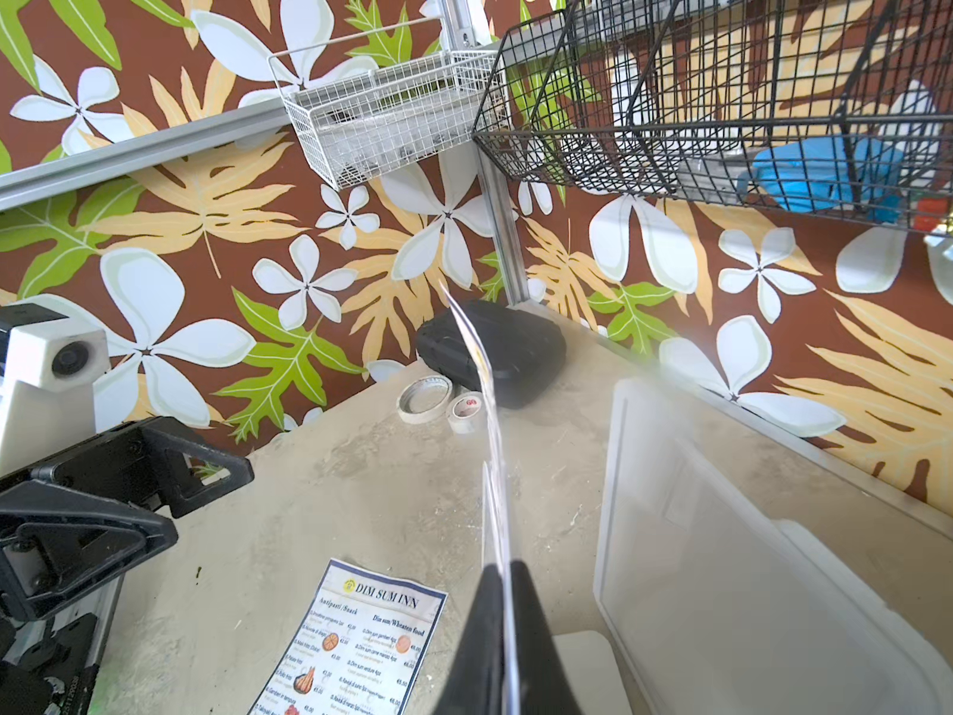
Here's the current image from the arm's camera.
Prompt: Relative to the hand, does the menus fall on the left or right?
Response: That's left.

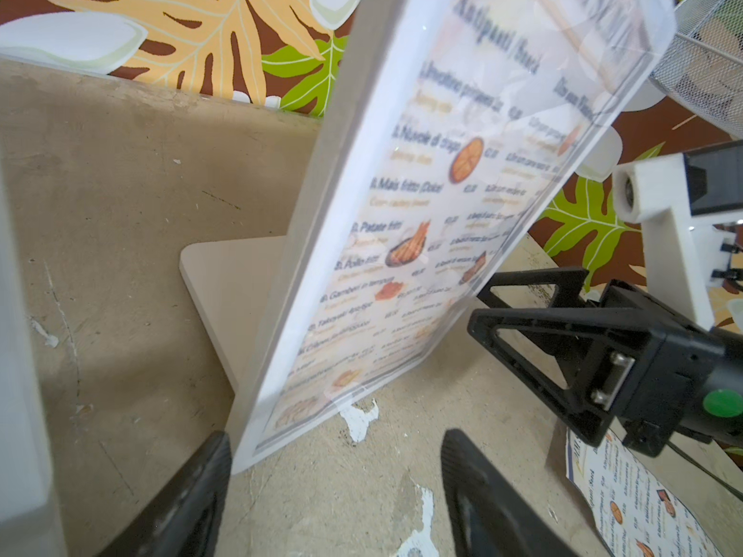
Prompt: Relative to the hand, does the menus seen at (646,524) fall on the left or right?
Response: That's right.

